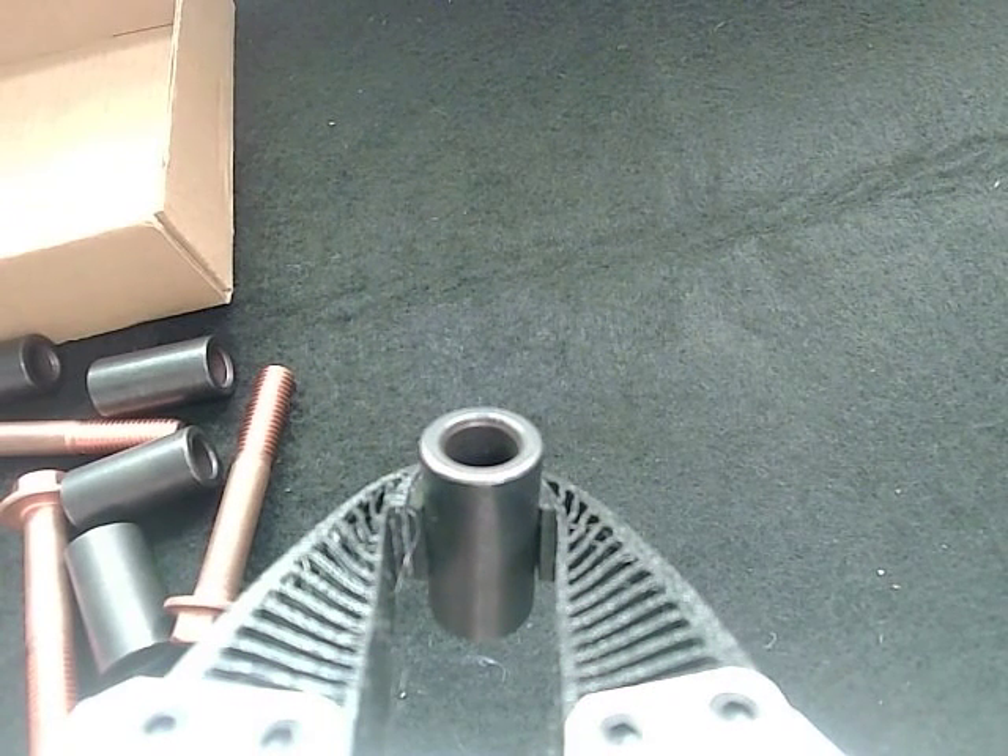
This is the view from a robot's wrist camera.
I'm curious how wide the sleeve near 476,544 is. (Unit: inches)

approximately 0.8 inches

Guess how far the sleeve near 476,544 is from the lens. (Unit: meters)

approximately 0.113 meters

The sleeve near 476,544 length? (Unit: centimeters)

approximately 4.1 centimeters

